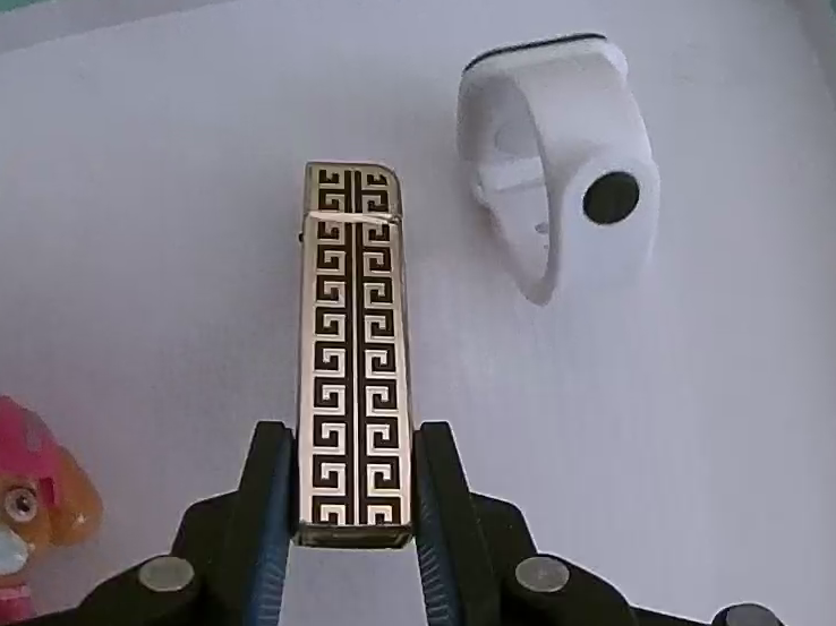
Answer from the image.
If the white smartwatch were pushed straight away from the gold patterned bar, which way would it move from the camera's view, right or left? Right
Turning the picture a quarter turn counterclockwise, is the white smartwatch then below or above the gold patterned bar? Above
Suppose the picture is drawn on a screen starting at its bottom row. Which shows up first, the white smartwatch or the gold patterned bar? The gold patterned bar
